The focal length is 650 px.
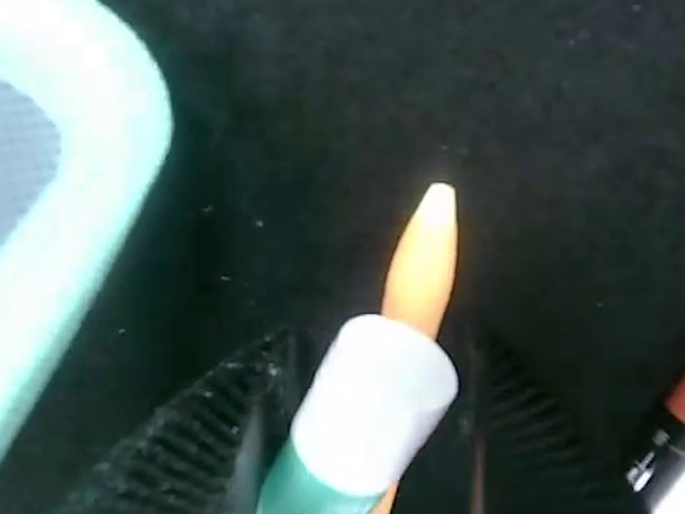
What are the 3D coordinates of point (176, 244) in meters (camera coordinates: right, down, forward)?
(-0.032, -0.002, 0.127)

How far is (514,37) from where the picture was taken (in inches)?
4.26

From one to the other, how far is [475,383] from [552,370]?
0.087 feet

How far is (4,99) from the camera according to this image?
11.5 centimetres

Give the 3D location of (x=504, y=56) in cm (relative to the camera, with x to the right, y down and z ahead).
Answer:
(2.7, -3.4, 10.9)

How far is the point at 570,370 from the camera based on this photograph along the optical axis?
132 millimetres

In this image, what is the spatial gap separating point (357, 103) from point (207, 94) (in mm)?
26

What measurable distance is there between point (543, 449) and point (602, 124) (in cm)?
5.6

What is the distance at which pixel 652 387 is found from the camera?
0.433 feet

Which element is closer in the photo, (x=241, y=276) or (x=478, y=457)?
(x=478, y=457)

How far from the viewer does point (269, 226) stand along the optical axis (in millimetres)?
124

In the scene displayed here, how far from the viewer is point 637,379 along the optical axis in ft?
0.431

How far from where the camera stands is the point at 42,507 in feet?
0.514

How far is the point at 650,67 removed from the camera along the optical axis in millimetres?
109

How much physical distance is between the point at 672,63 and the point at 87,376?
128 mm

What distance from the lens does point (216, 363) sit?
136 mm

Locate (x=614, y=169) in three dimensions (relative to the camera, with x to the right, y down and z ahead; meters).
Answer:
(0.048, -0.016, 0.116)

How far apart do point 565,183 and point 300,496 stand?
0.074m

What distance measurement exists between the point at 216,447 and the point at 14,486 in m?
0.087

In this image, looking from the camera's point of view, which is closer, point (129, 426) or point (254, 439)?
point (254, 439)

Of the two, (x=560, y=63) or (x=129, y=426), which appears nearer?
(x=560, y=63)
